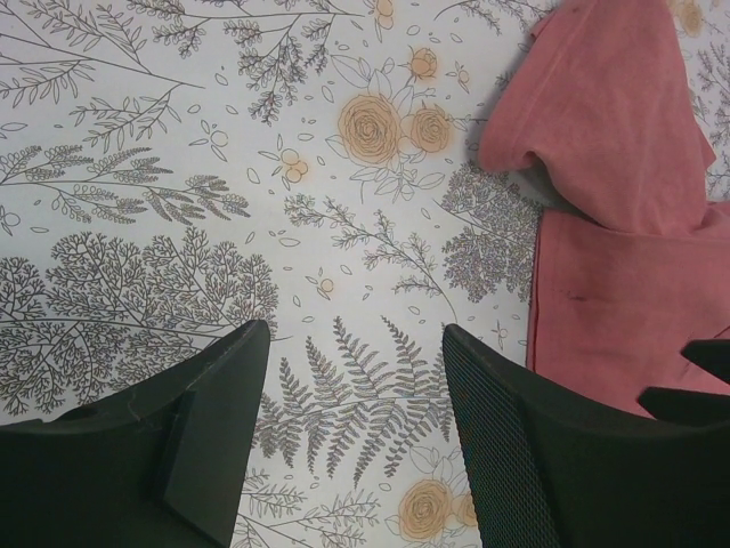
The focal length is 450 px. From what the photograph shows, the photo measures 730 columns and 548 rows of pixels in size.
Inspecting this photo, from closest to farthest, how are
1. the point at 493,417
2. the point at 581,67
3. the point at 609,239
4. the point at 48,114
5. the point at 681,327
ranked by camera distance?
the point at 493,417 → the point at 48,114 → the point at 581,67 → the point at 609,239 → the point at 681,327

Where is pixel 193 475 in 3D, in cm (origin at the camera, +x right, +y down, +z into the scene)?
(-3.1, 3.8, 8.5)

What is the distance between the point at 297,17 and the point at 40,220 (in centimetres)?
16.1

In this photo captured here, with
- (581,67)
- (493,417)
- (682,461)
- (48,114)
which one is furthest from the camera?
(581,67)

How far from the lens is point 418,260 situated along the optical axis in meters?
0.272

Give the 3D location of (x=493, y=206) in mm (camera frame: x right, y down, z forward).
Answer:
(90, -47, 293)

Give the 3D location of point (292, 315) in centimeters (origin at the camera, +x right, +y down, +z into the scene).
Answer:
(-3.4, 2.0, 24.2)

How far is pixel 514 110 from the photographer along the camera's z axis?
0.869ft

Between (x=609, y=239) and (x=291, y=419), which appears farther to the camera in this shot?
(x=609, y=239)

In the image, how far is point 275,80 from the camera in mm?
233

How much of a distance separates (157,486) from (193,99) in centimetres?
19.5

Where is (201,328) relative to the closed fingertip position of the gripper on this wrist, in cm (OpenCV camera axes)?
(-7.6, 0.7, 7.4)

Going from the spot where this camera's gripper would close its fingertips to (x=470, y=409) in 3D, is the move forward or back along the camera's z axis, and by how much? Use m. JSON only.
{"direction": "back", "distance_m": 0.039}

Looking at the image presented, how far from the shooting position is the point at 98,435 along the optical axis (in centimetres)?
5.5

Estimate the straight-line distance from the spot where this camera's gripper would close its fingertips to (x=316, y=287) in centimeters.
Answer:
10.0

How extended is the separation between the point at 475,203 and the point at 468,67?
0.280 feet

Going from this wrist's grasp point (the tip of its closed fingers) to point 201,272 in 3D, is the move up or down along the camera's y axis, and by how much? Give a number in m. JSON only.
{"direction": "up", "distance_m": 0.021}

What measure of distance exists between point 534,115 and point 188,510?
263 mm

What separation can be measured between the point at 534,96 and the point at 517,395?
238 millimetres

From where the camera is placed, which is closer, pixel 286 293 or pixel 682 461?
pixel 682 461

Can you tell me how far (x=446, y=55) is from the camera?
27.4 centimetres

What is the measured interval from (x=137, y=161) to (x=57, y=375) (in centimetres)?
10.4

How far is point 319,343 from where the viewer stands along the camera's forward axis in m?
0.249

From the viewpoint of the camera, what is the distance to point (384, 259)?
263 mm

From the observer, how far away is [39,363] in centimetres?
19.6

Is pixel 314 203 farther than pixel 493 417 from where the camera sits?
Yes

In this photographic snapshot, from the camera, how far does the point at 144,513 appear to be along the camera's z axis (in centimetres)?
6.8
